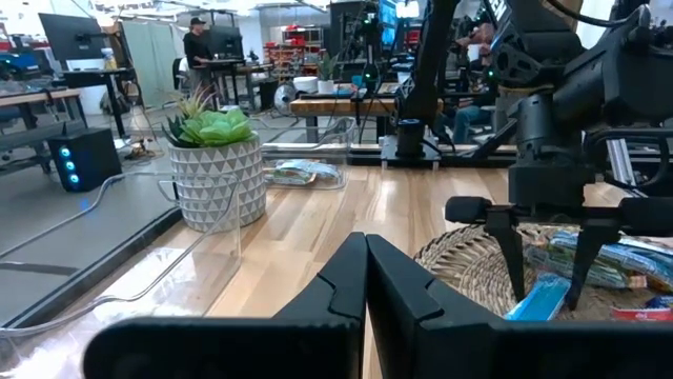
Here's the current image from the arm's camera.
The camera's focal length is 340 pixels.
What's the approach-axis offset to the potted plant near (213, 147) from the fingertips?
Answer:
352 millimeters
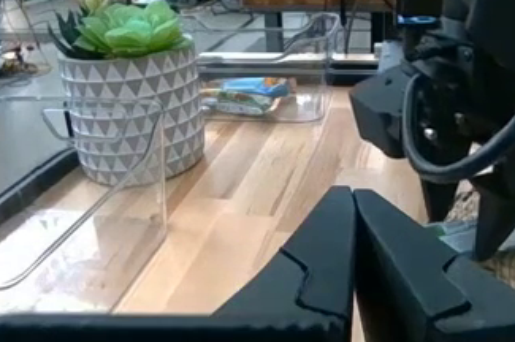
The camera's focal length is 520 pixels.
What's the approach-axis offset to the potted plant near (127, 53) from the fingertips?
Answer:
360 millimeters
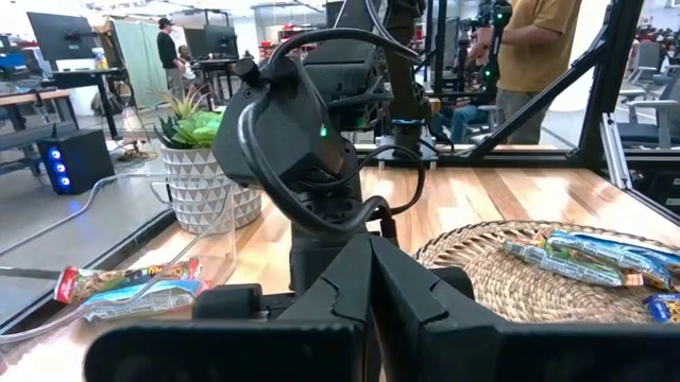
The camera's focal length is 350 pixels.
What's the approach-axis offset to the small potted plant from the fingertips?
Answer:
363 millimeters
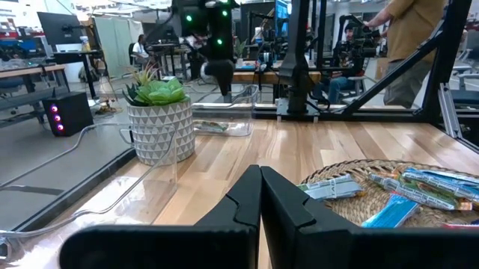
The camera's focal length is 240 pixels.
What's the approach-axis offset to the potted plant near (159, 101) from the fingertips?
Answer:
362 millimeters
